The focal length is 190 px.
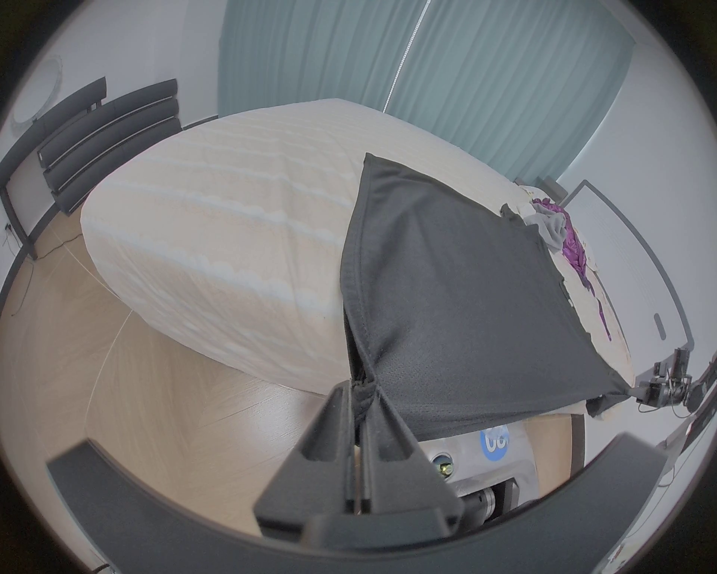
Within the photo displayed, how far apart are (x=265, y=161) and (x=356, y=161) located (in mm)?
168

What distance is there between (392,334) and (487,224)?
0.35 m

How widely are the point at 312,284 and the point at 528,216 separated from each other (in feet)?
2.58

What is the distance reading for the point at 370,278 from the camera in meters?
0.18

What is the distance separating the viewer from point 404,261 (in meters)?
0.20

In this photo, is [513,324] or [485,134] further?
[485,134]

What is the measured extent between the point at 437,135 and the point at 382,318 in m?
1.78

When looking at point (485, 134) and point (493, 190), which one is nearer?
point (493, 190)

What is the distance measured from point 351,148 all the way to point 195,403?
28.49 inches

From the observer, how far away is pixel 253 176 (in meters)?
0.22

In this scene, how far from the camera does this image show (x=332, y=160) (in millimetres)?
308

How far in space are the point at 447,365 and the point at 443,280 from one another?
0.309 ft

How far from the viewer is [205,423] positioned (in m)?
0.34

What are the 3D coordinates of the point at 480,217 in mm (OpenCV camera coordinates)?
(255, -146, 349)

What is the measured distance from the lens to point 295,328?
6.72 inches

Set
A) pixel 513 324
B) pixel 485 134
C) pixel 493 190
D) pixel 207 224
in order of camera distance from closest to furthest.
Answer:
1. pixel 207 224
2. pixel 513 324
3. pixel 493 190
4. pixel 485 134

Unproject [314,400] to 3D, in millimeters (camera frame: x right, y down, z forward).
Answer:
(-115, 298, 464)

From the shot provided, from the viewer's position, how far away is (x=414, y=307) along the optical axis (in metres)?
0.18

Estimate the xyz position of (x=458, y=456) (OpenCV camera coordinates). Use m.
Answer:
(0.174, 0.292, 0.245)

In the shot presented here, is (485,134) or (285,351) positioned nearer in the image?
(285,351)

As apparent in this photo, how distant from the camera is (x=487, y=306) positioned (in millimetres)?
208

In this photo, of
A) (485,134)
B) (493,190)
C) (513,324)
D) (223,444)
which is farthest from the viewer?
(485,134)

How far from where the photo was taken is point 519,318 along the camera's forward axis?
219 mm
